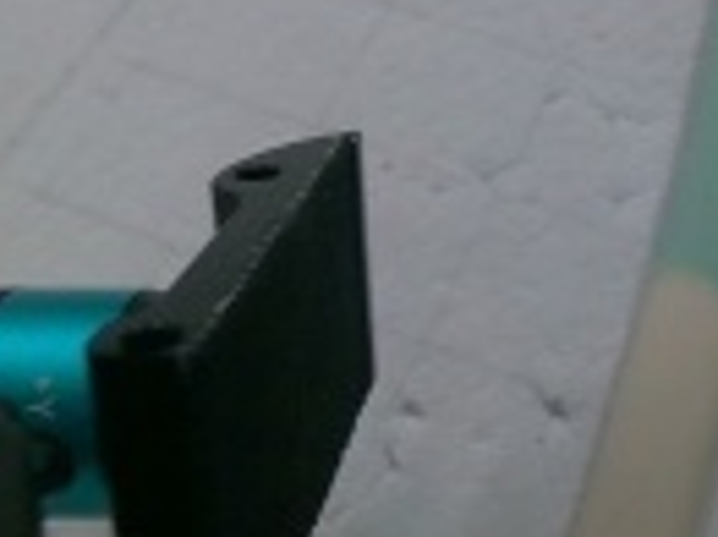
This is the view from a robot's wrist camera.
the point at column 320, row 473 distance from lens: 0.091 metres
the point at column 644, row 517 camera depth: 0.113 metres
the point at column 265, row 528 depth value: 0.081 metres
the point at column 315, row 265 range from camera: 0.089 metres
the point at column 506, row 457 observed depth: 0.118 metres
the point at column 523, row 397 range from camera: 0.121 metres
